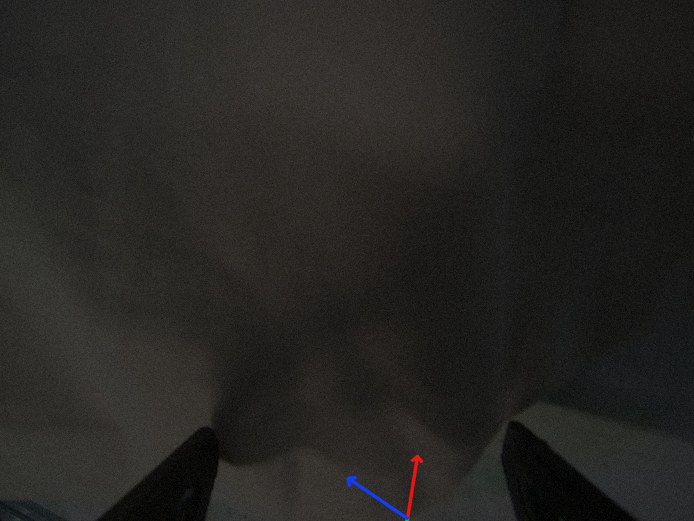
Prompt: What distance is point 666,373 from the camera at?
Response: ~89 mm.

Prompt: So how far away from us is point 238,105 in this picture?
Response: ~78 mm.

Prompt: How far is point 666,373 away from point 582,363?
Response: ~24 mm.

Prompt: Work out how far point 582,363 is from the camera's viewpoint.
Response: ~95 mm.

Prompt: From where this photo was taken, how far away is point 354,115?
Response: ~76 mm.

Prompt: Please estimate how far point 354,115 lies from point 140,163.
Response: ~60 mm.

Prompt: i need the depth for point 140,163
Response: ~83 mm.

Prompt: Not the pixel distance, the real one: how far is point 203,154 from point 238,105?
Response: ~16 mm.

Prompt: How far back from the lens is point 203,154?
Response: ~81 mm.

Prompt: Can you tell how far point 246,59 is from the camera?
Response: ~76 mm.

